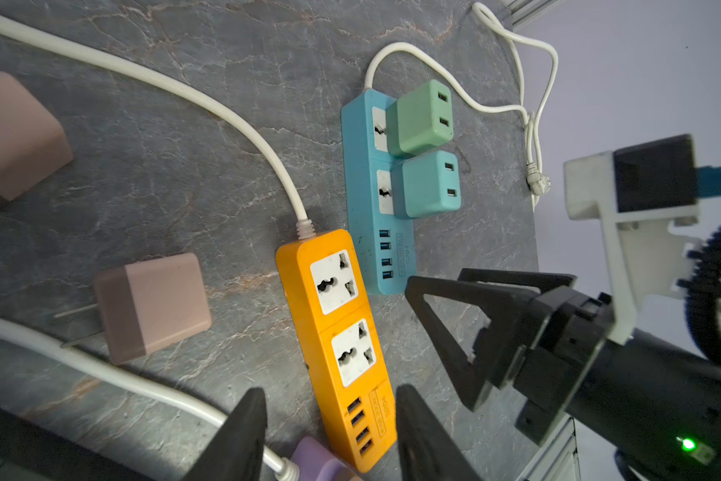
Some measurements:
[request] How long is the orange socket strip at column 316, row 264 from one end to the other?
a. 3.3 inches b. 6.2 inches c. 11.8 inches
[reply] b
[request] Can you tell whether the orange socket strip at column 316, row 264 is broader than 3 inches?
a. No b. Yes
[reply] a
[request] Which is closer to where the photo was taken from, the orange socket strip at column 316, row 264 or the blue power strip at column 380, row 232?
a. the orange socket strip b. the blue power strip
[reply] a
